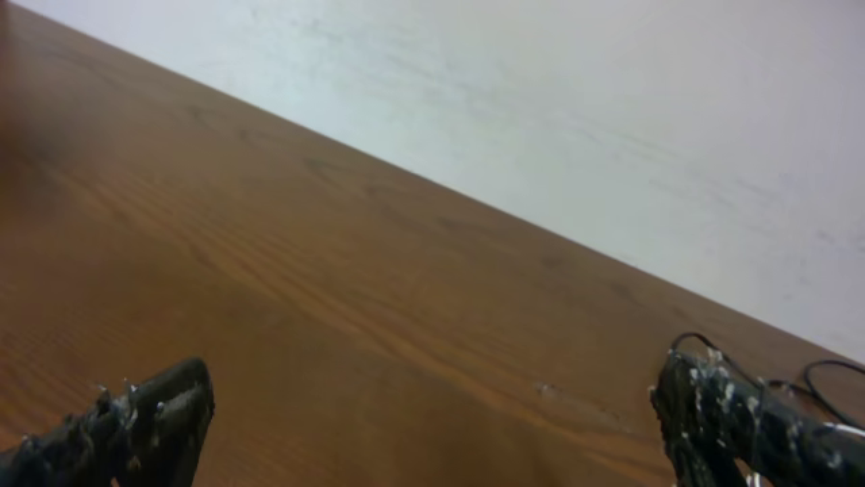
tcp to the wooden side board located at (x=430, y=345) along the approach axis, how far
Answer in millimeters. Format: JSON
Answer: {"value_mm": 220}
